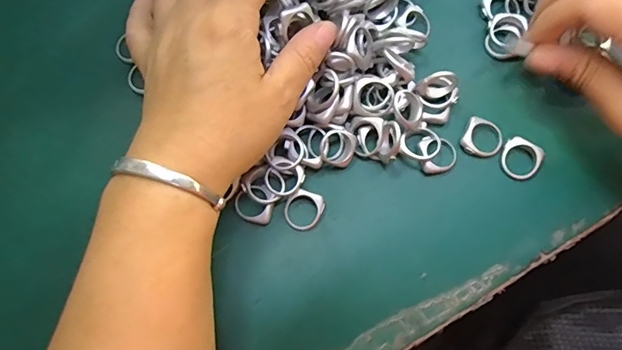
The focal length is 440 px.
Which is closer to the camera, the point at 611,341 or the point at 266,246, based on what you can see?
the point at 266,246

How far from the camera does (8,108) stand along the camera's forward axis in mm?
254

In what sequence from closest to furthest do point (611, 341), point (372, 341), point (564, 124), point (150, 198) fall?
point (150, 198) → point (372, 341) → point (564, 124) → point (611, 341)

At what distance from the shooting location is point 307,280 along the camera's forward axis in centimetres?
23.5

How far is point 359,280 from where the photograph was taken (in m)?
0.237

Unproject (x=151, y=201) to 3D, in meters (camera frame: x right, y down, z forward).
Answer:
(-0.063, 0.011, 0.175)

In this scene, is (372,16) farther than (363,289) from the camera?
Yes

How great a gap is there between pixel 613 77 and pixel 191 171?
19.8 cm

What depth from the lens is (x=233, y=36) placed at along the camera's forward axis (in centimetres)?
19.7

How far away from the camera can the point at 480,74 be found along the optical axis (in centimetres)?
26.4

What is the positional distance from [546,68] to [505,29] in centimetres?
5.4

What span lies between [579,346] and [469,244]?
12.1cm

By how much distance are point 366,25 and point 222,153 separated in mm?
123

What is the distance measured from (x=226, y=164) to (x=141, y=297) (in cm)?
6.3

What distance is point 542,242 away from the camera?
240 millimetres

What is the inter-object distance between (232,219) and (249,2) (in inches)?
4.30

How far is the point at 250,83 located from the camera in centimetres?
19.8

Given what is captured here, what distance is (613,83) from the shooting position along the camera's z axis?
0.207 meters

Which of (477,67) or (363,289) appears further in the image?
(477,67)

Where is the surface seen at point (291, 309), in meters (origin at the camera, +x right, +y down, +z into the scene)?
(-0.010, 0.070, 0.231)

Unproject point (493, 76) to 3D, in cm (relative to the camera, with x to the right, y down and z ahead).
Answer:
(10.8, -5.8, 26.3)

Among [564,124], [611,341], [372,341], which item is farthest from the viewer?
[611,341]

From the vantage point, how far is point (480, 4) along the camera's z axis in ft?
0.908
